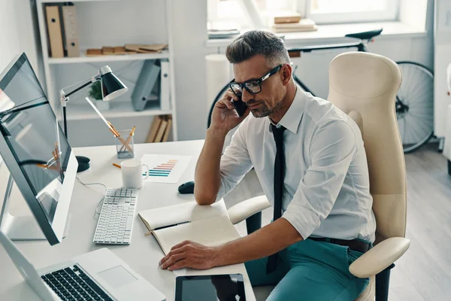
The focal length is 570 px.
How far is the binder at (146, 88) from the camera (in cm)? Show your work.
Edges: (148, 59), (143, 110)
True span ≈ 32.8 cm
Apparent span = √((148 - 143)² + (110 - 59)²) = 51 px
Depth = focal length × true span / apparent span = 570 × 32.8 / 51 = 366.6 cm
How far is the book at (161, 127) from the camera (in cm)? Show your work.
Edges: (164, 115), (158, 142)
True span ≈ 18.4 cm
Apparent span = √((164 - 158)² + (142 - 115)²) = 28 px
Depth = focal length × true span / apparent span = 570 × 18.4 / 28 = 374.6 cm
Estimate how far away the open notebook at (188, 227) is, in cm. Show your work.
Edges: (146, 227), (228, 212)
True span ≈ 25.6 cm
Apparent span = √((228 - 146)² + (227 - 212)²) = 83 px
Depth = focal length × true span / apparent span = 570 × 25.6 / 83 = 175.8 cm
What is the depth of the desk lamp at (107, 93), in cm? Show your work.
Edges: (122, 82), (78, 172)
True span ≈ 35.6 cm
Apparent span = √((122 - 78)² + (172 - 82)²) = 100 px
Depth = focal length × true span / apparent span = 570 × 35.6 / 100 = 202.9 cm
